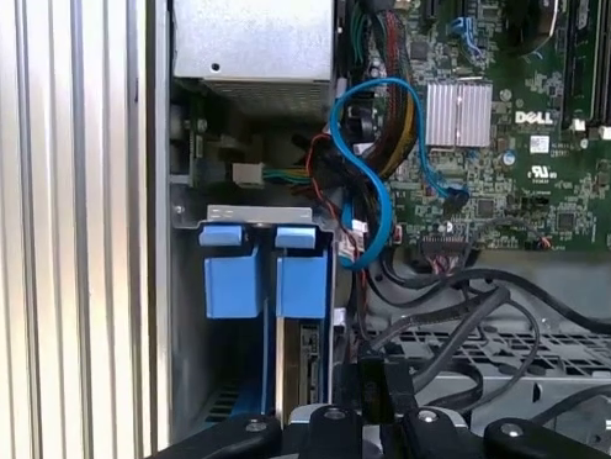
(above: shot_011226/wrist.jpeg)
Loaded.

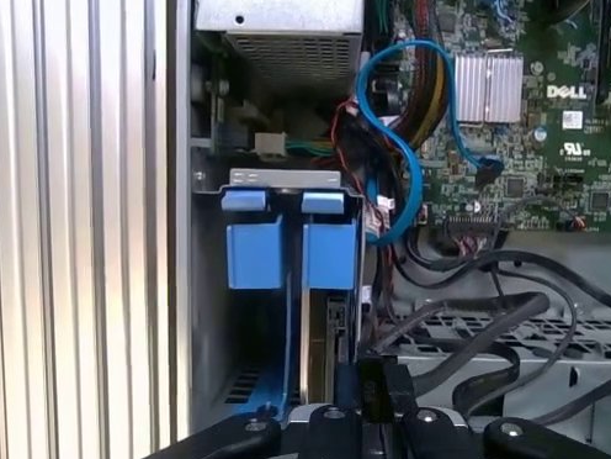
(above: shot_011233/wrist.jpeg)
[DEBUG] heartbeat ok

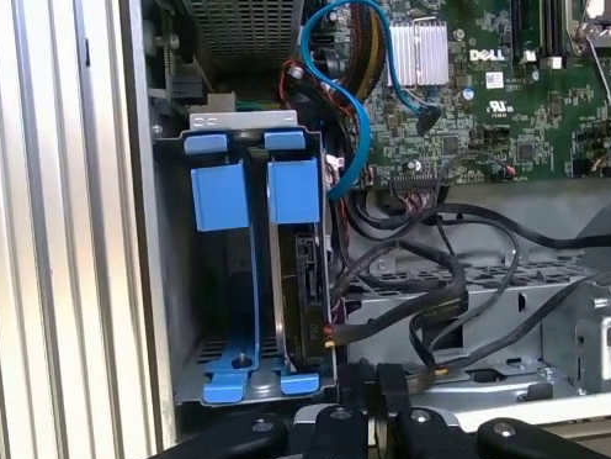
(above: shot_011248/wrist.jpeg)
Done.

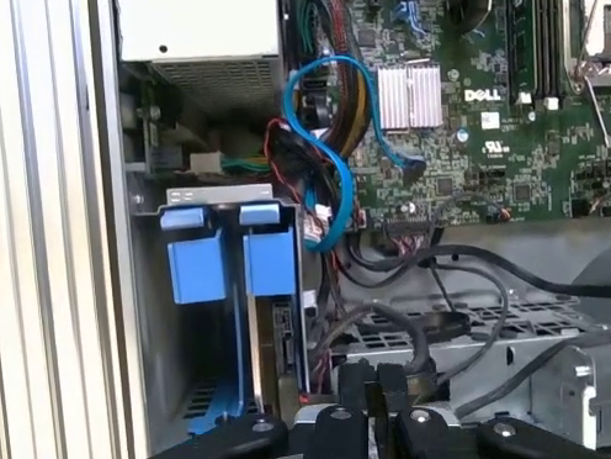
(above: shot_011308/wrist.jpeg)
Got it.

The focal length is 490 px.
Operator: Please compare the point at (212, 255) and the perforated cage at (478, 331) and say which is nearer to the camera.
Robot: point at (212, 255)
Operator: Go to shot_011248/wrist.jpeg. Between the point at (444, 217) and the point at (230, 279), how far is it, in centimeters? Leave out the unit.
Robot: 16.3
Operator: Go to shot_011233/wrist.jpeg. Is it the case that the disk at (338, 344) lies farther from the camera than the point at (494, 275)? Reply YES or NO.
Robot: NO
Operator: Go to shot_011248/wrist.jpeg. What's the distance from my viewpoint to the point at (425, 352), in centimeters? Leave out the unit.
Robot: 26.3
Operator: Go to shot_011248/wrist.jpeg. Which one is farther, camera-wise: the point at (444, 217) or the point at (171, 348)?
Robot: point at (444, 217)
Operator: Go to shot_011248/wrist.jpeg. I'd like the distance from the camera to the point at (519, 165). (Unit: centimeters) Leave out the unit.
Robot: 35.1
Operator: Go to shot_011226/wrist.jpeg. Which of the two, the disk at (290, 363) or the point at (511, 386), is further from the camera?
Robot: point at (511, 386)
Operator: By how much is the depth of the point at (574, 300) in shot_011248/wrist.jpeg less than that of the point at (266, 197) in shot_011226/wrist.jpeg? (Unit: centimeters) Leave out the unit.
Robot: 4.2
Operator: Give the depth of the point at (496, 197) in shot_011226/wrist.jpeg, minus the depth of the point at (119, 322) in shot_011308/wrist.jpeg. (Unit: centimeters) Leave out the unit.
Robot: 13.5
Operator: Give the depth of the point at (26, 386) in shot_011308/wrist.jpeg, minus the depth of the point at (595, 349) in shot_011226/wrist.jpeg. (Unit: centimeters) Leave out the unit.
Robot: 6.0
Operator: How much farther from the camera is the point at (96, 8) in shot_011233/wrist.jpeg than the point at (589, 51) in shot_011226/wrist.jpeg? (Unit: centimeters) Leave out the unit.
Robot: 5.1
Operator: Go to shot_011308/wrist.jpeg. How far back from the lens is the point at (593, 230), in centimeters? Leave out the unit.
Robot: 36.0
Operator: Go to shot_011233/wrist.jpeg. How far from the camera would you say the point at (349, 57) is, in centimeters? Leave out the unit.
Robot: 21.2
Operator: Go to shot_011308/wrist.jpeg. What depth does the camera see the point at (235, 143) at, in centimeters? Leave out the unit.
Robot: 33.9
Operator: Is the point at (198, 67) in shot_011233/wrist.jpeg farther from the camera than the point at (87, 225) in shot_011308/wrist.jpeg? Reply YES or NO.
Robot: NO
